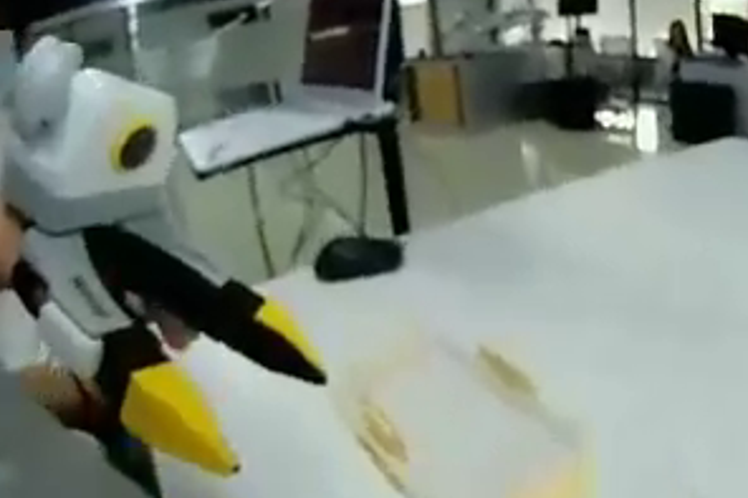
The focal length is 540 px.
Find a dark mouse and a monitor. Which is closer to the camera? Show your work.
Dark mouse: pixel (342, 259), depth ≈ 56.5 cm
Monitor: pixel (349, 1), depth ≈ 69.5 cm
Compare the depths: 56.5 < 69.5
Closer: dark mouse
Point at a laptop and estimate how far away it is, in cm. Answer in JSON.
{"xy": [337, 89], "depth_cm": 73.9}
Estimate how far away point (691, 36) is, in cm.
458.6
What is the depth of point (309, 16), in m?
0.840
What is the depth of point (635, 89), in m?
4.732
